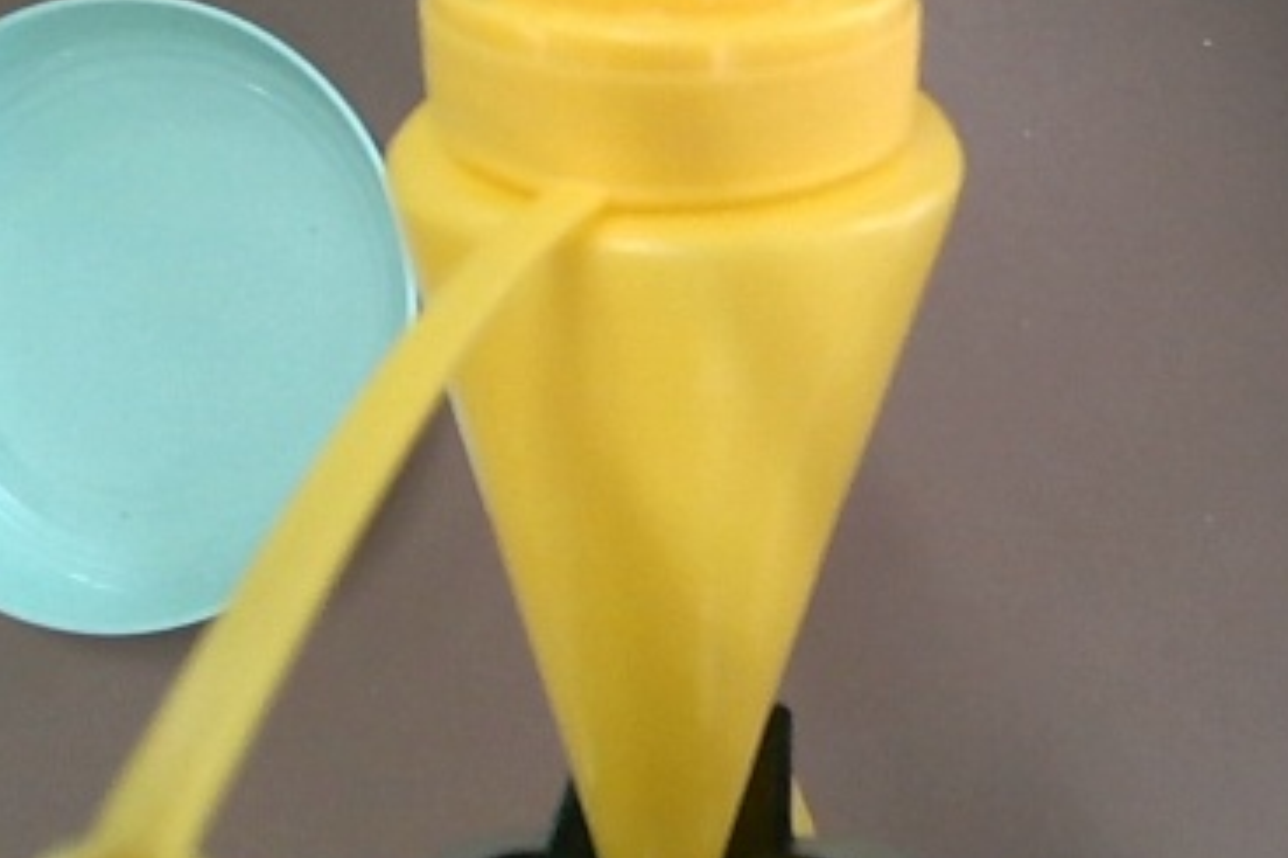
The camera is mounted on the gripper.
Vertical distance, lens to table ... 422 mm.
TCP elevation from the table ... 258 mm.
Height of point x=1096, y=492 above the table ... 0 mm.
